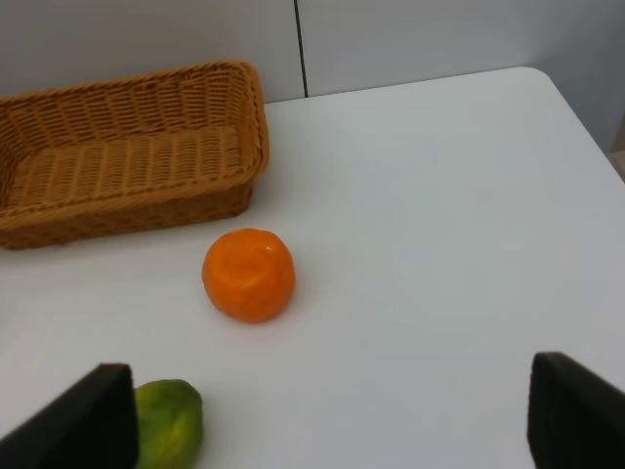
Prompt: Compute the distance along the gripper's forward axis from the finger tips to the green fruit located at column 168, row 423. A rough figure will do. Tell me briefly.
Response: I'd say 19 cm.

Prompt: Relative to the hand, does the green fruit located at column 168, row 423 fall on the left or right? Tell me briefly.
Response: My answer: left.

